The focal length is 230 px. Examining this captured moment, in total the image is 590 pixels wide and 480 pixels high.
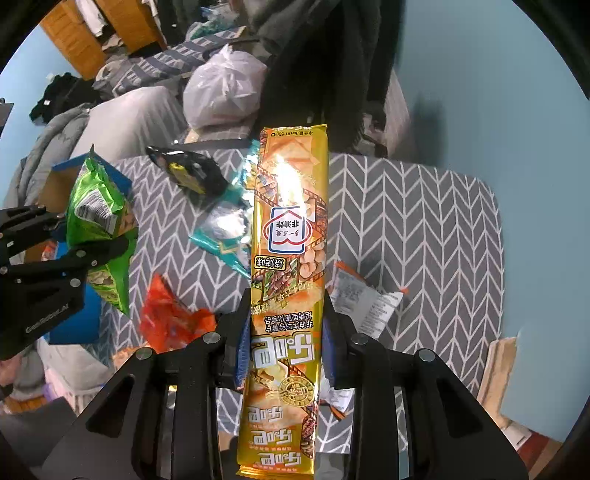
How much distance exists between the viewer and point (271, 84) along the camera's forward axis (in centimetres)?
33.2

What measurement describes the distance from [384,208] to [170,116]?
126.3 cm

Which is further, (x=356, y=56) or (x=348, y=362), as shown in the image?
(x=356, y=56)

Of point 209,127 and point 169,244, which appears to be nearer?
point 169,244

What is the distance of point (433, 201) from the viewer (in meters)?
0.29

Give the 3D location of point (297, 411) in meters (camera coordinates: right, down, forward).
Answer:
(0.006, 0.083, 0.087)

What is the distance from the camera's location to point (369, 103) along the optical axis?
39.09 inches

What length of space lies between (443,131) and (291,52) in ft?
1.22

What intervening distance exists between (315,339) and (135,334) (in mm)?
323

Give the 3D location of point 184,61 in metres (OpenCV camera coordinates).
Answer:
(-0.667, -1.175, 1.055)

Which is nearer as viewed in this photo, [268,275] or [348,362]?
[348,362]

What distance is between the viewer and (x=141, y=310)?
11.25 inches

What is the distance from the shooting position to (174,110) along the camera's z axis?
105.9cm

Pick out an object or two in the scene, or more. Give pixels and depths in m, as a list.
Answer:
- teal packet (225,236): 0.292 m
- green bag (100,206): 0.130 m
- long yellow cracker packet (291,240): 0.109 m

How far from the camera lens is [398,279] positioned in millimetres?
267

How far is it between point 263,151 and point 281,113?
0.36 m

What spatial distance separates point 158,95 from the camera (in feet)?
3.04

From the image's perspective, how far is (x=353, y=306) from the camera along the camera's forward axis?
22.6cm
